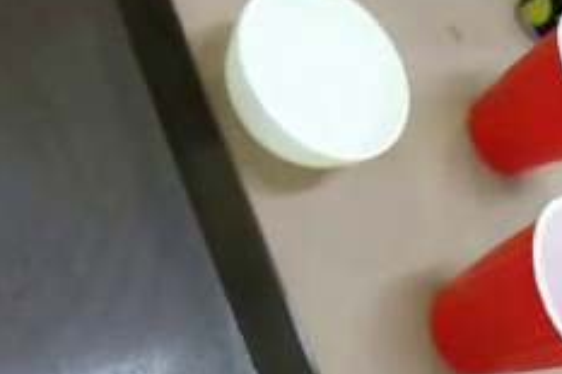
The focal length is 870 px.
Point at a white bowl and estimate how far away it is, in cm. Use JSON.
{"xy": [312, 71], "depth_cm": 50.2}
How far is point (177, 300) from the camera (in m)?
0.462
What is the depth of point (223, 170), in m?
0.470
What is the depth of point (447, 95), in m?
0.688
